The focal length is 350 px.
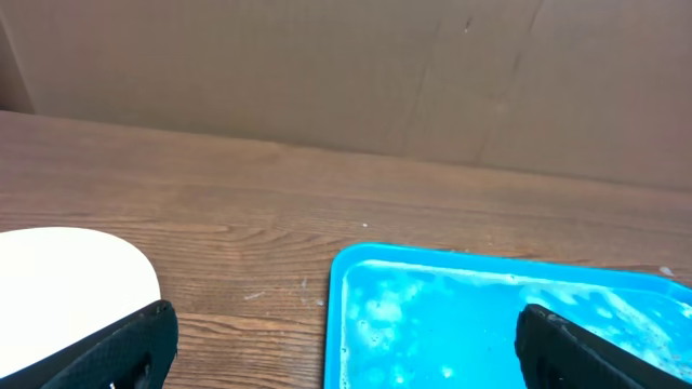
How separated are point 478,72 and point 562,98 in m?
0.16

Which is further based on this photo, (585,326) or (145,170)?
(145,170)

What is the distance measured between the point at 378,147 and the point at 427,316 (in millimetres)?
365

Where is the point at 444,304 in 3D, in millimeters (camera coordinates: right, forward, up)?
(92, 334, -103)

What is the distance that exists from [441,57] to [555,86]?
0.669 ft

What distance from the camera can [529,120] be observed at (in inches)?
23.95

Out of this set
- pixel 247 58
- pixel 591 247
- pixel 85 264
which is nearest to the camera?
pixel 85 264

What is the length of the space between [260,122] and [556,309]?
497 millimetres

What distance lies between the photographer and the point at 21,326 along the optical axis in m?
0.25

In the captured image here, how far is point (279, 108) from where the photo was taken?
585 millimetres

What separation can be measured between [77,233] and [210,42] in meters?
0.35

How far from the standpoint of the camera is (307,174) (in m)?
0.52

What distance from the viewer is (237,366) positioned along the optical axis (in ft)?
0.83

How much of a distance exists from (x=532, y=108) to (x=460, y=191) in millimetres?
205

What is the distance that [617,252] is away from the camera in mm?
463

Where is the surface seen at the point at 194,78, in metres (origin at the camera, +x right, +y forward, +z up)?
(-0.246, 0.559, 0.188)

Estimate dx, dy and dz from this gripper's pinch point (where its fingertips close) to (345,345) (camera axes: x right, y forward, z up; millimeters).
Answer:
(-1, 185, -86)

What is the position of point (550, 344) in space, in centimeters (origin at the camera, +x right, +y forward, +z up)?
(4.7, 8.0, -3.4)

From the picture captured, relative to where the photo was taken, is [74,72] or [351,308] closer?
[351,308]

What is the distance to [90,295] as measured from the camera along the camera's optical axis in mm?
283

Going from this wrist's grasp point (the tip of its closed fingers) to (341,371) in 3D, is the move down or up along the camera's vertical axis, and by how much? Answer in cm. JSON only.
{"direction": "down", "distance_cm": 9.7}

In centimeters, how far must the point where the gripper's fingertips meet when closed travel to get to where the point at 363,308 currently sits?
23.0

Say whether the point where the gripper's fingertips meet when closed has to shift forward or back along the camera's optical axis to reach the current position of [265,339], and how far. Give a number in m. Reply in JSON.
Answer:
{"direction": "forward", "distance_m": 0.181}

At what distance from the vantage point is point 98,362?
0.07 metres

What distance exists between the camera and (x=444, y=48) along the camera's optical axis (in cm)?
53.6

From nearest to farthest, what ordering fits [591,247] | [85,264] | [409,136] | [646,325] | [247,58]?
[85,264] < [646,325] < [591,247] < [247,58] < [409,136]

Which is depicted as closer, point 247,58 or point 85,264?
point 85,264
